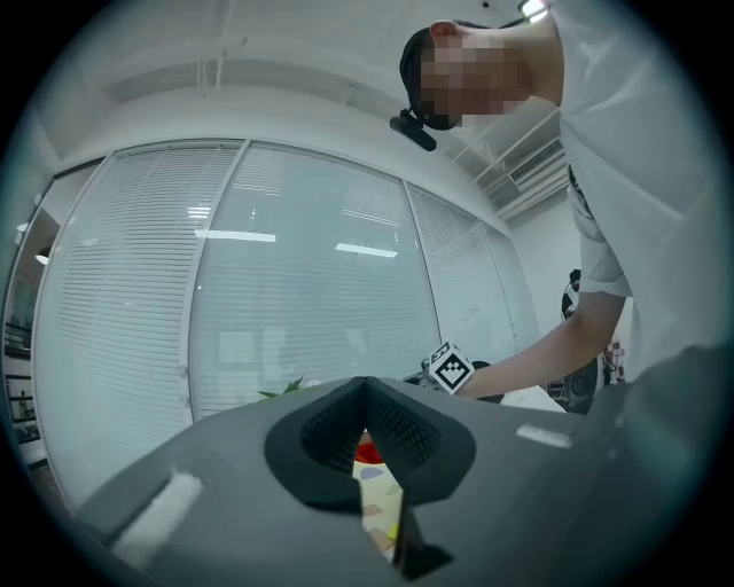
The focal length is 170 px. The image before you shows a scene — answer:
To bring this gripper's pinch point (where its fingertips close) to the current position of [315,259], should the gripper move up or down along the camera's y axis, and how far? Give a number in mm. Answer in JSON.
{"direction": "up", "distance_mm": 195}

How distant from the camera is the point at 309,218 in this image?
2.466 ft

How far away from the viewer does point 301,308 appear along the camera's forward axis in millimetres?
626

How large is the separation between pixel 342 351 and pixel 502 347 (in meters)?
1.321

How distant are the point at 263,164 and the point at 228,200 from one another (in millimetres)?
312

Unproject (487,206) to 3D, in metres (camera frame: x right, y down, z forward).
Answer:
(1.740, -1.250, 2.063)

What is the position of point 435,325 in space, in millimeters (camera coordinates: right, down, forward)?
(364, 174, 892)

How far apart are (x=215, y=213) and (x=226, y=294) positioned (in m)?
0.362

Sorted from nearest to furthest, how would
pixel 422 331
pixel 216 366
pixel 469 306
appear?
1. pixel 216 366
2. pixel 422 331
3. pixel 469 306

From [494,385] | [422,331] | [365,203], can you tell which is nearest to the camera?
[494,385]

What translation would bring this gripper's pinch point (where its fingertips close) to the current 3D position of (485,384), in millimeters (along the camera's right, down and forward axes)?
(226, 129, 171)

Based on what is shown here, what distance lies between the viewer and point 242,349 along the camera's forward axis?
0.491m

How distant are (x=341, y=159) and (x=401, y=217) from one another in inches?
22.24

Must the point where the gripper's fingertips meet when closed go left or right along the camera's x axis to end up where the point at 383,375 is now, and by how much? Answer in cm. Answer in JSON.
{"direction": "right", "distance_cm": 5.9}

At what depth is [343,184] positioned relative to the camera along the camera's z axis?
919 millimetres

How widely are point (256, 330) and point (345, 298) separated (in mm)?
364

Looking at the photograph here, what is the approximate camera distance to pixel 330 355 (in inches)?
24.58

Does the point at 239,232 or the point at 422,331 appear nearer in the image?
the point at 239,232

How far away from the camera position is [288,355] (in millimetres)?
557

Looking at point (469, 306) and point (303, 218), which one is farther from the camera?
point (469, 306)

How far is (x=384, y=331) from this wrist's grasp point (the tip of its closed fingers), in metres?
0.658

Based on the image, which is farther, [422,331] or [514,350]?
[514,350]

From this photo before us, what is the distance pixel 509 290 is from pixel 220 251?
2.307 m

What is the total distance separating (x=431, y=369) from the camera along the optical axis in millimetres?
296

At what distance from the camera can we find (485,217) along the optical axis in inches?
72.67

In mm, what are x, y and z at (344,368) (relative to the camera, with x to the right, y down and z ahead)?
(-89, 292, 631)

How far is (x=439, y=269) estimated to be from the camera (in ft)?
3.425
